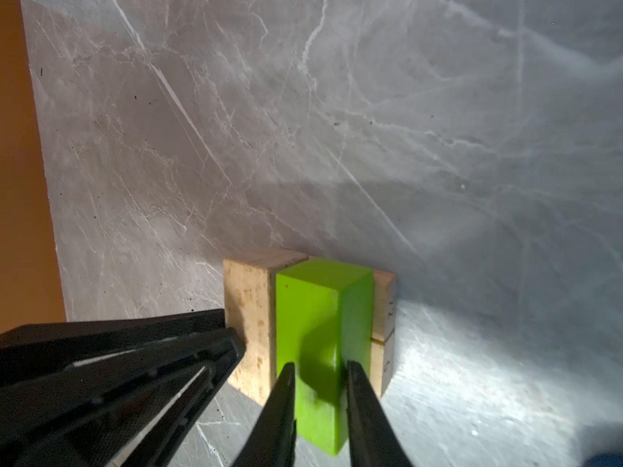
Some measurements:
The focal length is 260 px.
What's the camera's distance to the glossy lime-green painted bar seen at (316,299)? about 9.1 cm
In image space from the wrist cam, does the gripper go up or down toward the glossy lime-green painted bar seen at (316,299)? up
